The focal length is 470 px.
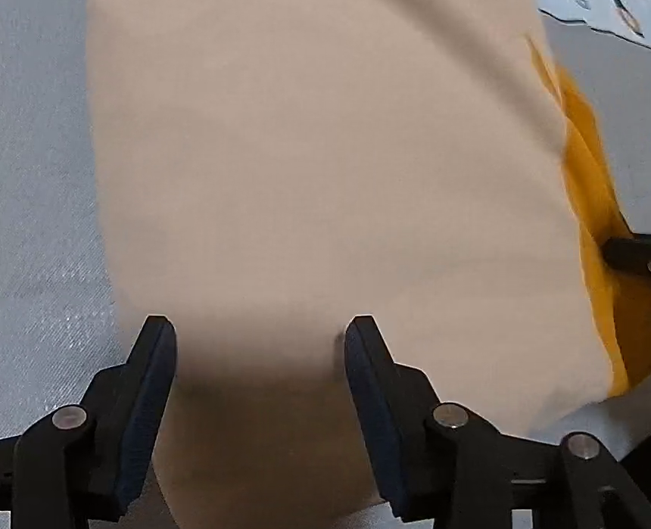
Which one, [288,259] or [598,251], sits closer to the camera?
[288,259]

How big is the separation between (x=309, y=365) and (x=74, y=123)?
0.547 ft

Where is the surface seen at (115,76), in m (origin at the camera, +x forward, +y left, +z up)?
(0.143, 0.074, 0.066)

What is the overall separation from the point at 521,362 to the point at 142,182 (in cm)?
16.4

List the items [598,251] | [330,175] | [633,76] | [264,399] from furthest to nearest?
[633,76]
[598,251]
[330,175]
[264,399]

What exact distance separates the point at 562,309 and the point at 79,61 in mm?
282

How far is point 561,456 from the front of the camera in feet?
0.241

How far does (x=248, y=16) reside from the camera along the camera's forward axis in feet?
0.528

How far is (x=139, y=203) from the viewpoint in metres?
0.139

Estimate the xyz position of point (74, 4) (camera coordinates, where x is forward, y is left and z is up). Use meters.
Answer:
(0.216, 0.147, 0.154)

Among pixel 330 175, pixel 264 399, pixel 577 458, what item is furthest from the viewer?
pixel 330 175

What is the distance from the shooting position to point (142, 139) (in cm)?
14.1

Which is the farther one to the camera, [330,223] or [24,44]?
[24,44]

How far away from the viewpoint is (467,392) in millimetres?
169

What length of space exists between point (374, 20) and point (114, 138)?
12.3 centimetres

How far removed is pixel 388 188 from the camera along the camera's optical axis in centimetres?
17.2

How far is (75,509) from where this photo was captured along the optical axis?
5.7cm

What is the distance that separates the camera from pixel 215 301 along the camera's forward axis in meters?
0.140

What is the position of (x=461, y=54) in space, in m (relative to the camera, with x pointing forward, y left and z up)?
(0.204, -0.069, 0.099)

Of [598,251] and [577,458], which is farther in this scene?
[598,251]

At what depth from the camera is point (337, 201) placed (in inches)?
6.37

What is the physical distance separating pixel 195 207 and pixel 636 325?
0.255m

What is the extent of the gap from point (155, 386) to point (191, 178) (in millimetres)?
74
